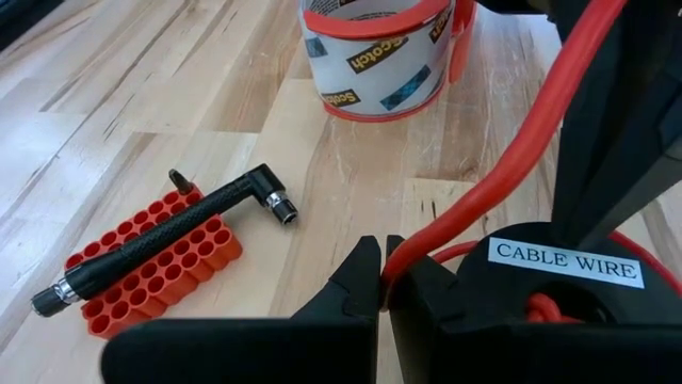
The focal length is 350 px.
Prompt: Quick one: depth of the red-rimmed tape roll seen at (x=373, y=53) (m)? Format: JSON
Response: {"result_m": 0.168}

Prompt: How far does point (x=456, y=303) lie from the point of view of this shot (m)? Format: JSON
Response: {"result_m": 0.063}

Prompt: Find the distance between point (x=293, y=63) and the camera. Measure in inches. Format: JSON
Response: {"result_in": 9.7}

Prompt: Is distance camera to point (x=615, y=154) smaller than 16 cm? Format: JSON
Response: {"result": true}

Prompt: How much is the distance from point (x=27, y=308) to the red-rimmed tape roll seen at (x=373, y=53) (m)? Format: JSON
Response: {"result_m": 0.201}

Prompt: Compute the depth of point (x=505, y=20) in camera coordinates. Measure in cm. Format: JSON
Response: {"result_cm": 25.2}

